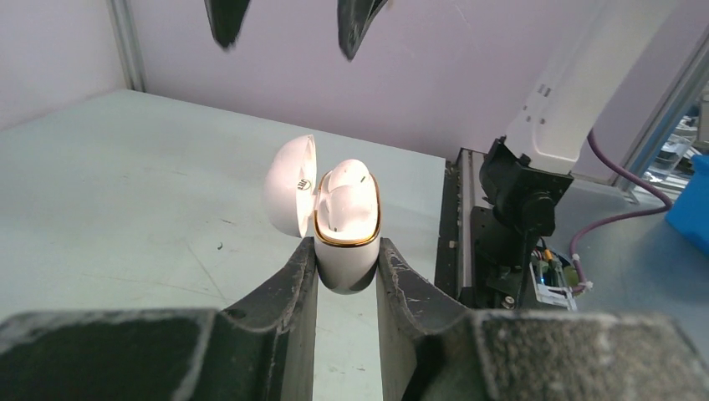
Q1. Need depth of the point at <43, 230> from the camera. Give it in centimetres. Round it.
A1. 41 cm

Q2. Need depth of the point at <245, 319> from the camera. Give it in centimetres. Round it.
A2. 7 cm

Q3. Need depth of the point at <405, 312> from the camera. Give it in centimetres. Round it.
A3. 7 cm

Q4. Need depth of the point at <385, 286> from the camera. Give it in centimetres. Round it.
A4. 10 cm

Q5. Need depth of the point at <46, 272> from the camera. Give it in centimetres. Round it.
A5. 36 cm

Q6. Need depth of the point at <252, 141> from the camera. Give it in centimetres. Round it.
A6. 64 cm

